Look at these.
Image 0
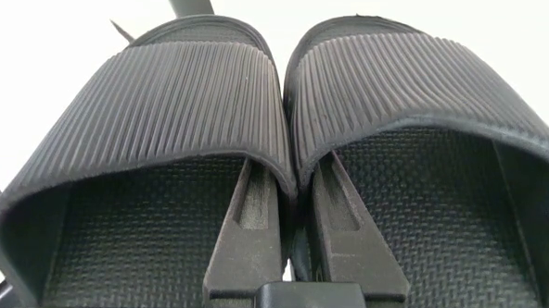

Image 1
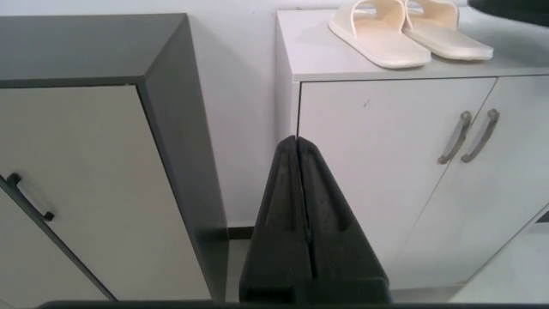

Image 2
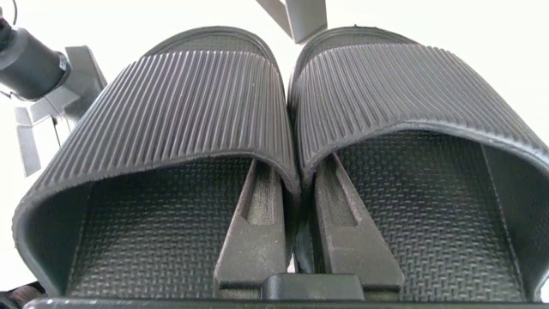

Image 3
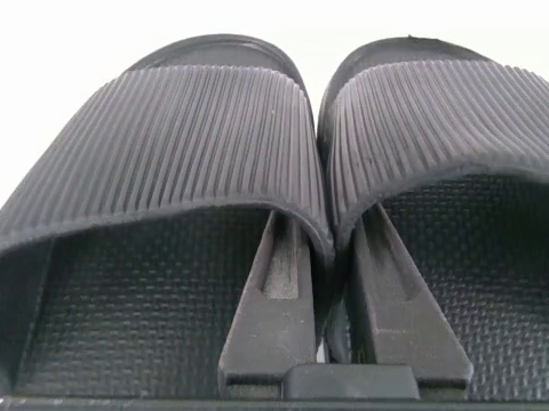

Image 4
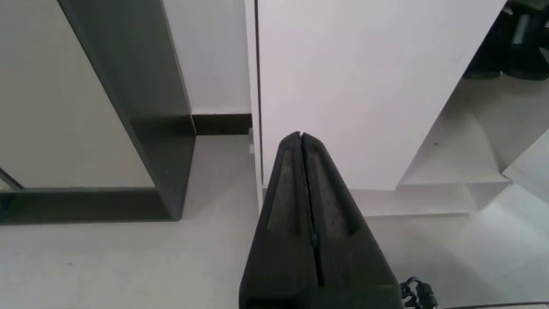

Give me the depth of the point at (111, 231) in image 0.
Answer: 105 mm
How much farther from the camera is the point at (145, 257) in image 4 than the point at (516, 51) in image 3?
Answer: 340 mm
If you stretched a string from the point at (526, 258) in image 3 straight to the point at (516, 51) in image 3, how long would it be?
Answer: 219 mm
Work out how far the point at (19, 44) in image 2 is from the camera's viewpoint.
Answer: 1153 mm
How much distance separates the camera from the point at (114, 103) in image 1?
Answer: 333 mm
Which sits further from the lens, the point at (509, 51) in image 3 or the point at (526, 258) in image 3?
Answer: the point at (509, 51) in image 3
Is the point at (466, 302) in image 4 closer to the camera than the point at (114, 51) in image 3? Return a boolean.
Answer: false
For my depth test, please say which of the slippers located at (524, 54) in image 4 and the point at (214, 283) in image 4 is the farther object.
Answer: the point at (214, 283) in image 4
